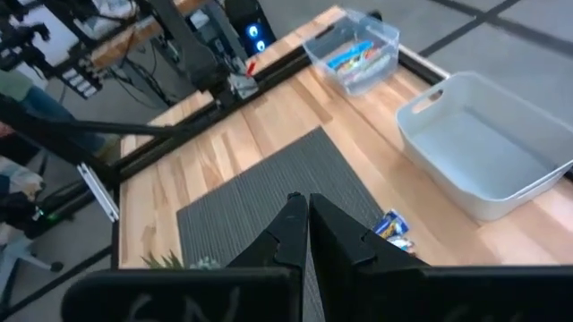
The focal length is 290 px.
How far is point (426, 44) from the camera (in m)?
1.836
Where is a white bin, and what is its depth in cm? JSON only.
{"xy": [488, 143], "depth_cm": 44.5}
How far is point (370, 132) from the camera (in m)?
0.549
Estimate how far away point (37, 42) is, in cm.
156.9
